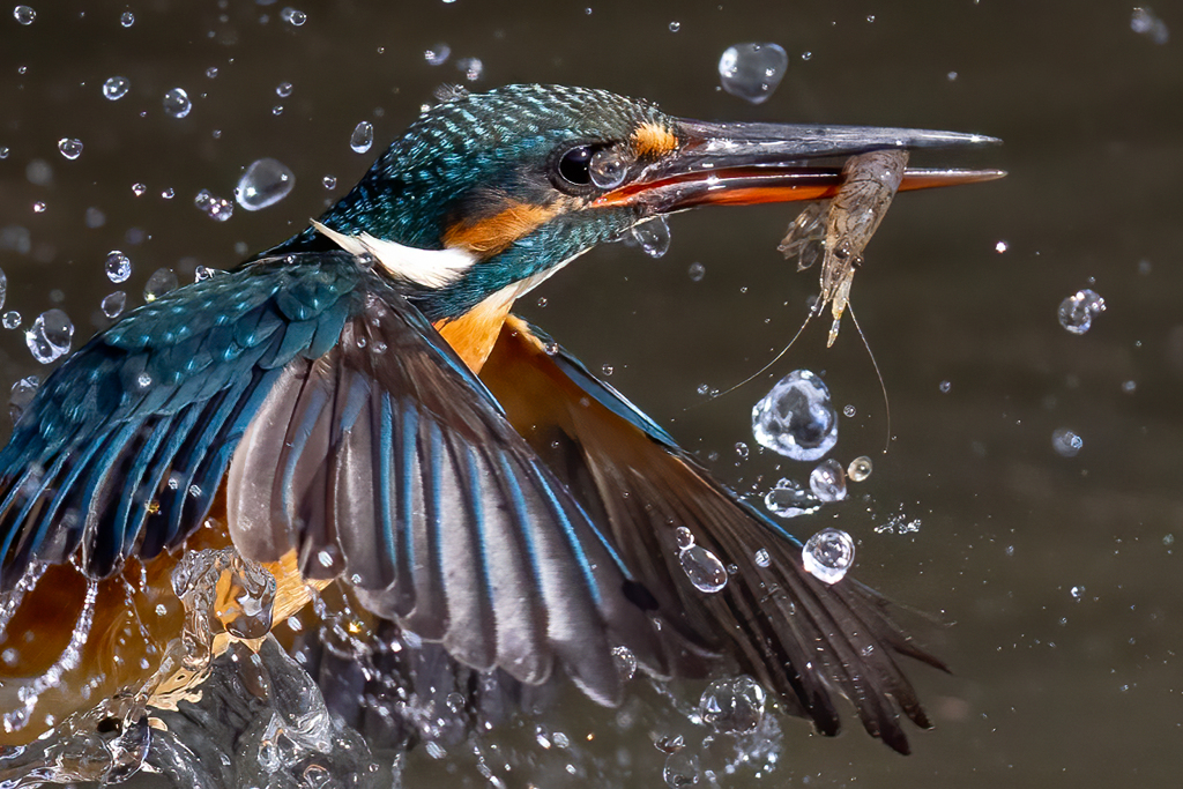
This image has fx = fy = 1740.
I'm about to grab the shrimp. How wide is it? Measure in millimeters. approximately 9 mm
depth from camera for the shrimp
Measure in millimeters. approximately 206 mm
